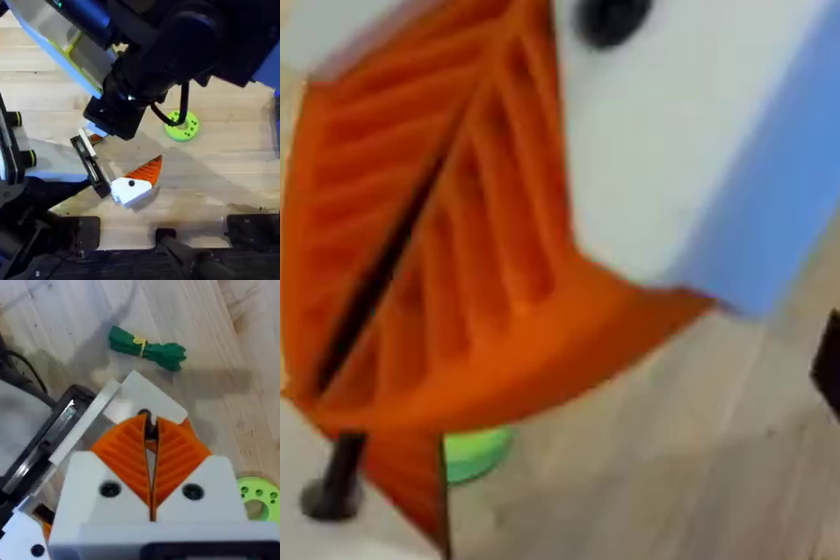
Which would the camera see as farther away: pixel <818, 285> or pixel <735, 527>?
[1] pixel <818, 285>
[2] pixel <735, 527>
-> 1
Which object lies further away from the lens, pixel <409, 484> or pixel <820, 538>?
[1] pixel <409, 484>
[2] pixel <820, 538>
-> 2
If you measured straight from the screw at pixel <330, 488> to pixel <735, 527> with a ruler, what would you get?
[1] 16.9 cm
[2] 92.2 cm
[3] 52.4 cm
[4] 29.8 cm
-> 4
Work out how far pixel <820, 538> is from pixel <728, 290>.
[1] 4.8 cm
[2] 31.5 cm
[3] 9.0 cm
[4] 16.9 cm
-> 2
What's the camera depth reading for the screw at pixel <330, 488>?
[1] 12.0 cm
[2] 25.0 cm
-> 1
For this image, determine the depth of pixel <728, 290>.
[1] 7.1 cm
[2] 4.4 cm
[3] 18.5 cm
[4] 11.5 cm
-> 4
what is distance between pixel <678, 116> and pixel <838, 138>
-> 2.2 cm
